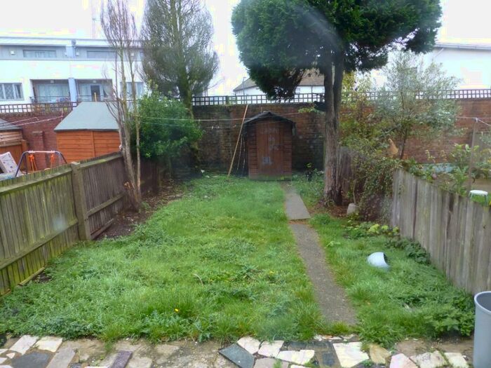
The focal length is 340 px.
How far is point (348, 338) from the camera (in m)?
2.820
